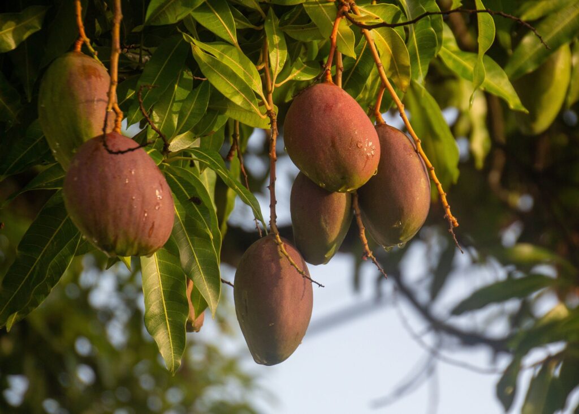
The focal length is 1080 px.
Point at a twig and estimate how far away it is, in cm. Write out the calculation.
Pixel: (272, 166)
Edges: (264, 42), (304, 277)
Size in the image = √((304 - 264)² + (277 - 42)²) = 238 px
Actual size ≈ 21.0 cm
Distance = focal length × actual size / size in the image = 1080 × 21.0 / 238 = 95.3 cm
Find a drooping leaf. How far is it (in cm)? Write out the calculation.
Pixel: (196, 239)
Edges: (169, 170), (214, 314)
Size in the image = √((214 - 169)² + (314 - 170)²) = 151 px
Actual size ≈ 13.5 cm
Distance = focal length × actual size / size in the image = 1080 × 13.5 / 151 = 96.6 cm
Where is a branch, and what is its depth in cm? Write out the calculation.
Pixel: (447, 13)
Edges: (346, 18), (540, 35)
Size in the image = √((540 - 346)² + (35 - 18)²) = 195 px
Actual size ≈ 17.0 cm
Distance = focal length × actual size / size in the image = 1080 × 17.0 / 195 = 94.2 cm
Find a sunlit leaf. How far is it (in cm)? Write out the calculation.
Pixel: (165, 304)
Edges: (159, 248), (174, 372)
Size in the image = √((174 - 159)² + (372 - 248)²) = 125 px
Actual size ≈ 11.4 cm
Distance = focal length × actual size / size in the image = 1080 × 11.4 / 125 = 98.5 cm
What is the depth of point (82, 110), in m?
0.833
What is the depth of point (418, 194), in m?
0.956
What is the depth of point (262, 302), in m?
0.938
